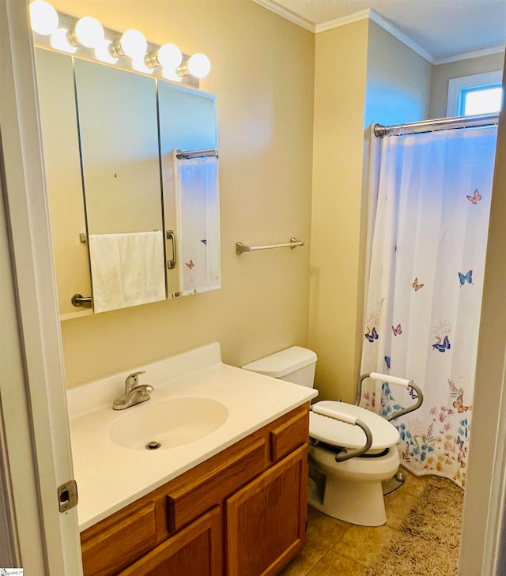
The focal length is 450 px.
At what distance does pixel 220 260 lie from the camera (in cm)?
203

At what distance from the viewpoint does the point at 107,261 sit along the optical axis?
1.58 m

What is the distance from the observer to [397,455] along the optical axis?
2.17 meters

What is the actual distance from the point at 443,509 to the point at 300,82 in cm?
231

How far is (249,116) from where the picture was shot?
2070 millimetres

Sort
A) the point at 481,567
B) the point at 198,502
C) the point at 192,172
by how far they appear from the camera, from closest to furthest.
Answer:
the point at 481,567 → the point at 198,502 → the point at 192,172

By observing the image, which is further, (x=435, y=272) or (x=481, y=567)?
(x=435, y=272)

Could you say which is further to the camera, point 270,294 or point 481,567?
point 270,294

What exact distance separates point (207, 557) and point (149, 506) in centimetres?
36

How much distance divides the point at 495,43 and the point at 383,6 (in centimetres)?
91

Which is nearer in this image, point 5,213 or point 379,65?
point 5,213

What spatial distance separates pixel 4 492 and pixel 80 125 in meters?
1.13

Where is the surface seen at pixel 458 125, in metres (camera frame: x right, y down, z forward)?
(1.00, -0.80, 2.18)

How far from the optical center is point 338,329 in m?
2.55

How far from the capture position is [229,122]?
1.99 meters

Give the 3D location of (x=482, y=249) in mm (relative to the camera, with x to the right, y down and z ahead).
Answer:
(1134, -191, 2197)

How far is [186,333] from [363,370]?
1.15 meters

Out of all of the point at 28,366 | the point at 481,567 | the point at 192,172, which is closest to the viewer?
the point at 481,567

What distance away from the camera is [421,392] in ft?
7.66

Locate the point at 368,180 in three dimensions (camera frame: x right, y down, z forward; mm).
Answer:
(623, -582, 2410)

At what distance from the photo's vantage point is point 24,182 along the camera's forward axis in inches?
27.5

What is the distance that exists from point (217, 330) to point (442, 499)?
1476 millimetres

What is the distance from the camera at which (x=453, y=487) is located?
240 cm
